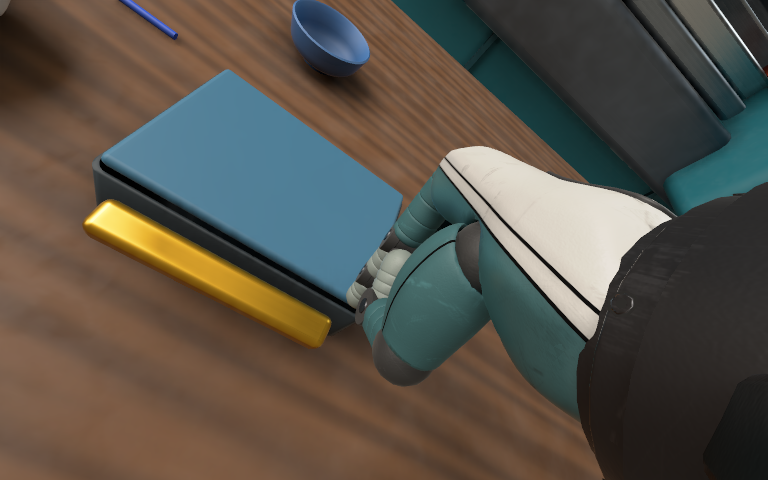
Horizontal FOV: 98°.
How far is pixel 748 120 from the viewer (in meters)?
0.924

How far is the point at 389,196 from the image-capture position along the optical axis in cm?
28.6

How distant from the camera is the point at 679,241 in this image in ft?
0.157

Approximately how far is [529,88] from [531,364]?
118.2 centimetres

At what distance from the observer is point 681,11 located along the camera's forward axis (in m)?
0.878

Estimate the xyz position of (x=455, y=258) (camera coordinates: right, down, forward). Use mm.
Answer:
(19, 5, 89)

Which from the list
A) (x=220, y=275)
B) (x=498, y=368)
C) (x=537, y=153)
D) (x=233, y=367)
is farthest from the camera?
(x=537, y=153)

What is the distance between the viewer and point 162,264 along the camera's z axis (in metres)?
0.161

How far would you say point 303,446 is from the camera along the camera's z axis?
21.6 cm

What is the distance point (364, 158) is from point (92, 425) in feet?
1.026

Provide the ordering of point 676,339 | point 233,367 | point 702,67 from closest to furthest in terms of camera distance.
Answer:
point 676,339 → point 233,367 → point 702,67

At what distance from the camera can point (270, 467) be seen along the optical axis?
0.659 ft

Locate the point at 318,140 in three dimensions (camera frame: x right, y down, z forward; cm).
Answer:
(-5.3, -8.0, 26.9)

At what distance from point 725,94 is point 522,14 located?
2.091 feet

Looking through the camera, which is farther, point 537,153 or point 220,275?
point 537,153

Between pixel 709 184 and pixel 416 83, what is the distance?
92.5cm

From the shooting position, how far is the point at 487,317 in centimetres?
9.3

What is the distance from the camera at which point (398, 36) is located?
1.955 ft

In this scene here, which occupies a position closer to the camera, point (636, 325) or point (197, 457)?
point (636, 325)

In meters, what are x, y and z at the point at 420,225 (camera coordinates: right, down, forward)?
(0.016, -0.006, 0.148)

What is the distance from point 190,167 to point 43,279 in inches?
3.87

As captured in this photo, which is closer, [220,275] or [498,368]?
[220,275]

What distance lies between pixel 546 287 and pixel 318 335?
0.148 meters
